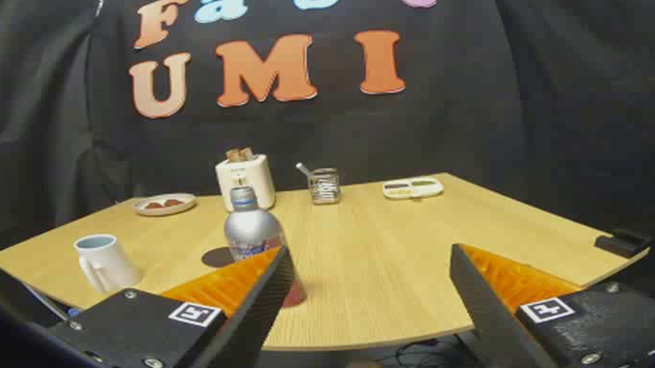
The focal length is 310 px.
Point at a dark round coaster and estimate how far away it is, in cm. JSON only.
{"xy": [216, 257], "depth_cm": 47.1}
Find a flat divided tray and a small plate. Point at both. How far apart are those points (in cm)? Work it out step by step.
Flat divided tray: pixel (413, 188), depth ≈ 79.7 cm
Small plate: pixel (164, 203), depth ≈ 78.8 cm
Gap across the image ≈ 73.0 cm
Depth gap = 79.7 - 78.8 = 0.9 cm
Straight-line distance = √(gap across the image² + depth gap²) = √(73.0² + 0.9²) = 73.0 cm
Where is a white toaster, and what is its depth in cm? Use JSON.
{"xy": [245, 178], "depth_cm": 72.1}
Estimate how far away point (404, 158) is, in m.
1.059
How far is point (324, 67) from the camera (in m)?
1.016
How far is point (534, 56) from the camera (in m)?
0.962
